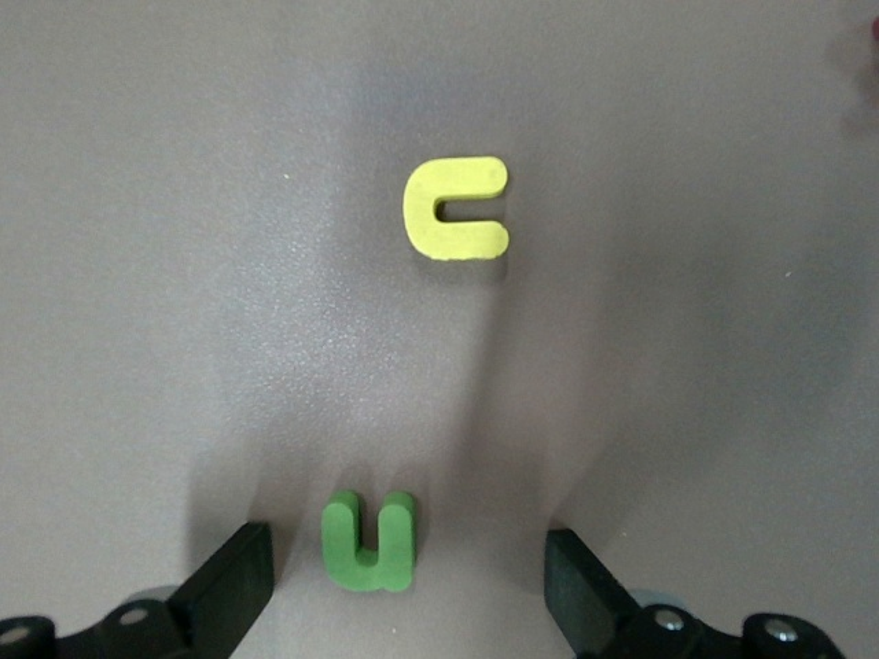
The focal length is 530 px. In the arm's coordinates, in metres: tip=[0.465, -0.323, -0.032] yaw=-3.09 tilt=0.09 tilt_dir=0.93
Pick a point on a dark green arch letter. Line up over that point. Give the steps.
Dark green arch letter: pixel (397, 547)
Going straight down, the gripper lands at: (410, 536)
Gap right in the image ≈ 0.001 m
Gap up in the image ≈ 0.013 m, ignoring height (the point only appears below the landing spot because of the viewpoint)
Image right, in the arm's axes = (cos(yaw), sin(yaw)) = (cos(-3.09), sin(-3.09)) = (-0.999, -0.052)
Image up, in the arm's axes = (-sin(yaw), cos(yaw)) = (0.052, -0.999)
Move = gap right × image right + gap up × image up = 0.001 × (-0.999, -0.052) + 0.013 × (0.052, -0.999) = (0.000, -0.013) m
Goal = tip + move = (0.465, -0.323) + (0.000, -0.013) = (0.465, -0.336) m
Distance to move = √(0.000² + (-0.013)²) = 0.013 m
Lined up before the move (within 0.02 m)? 0.013 < 0.02, so yes
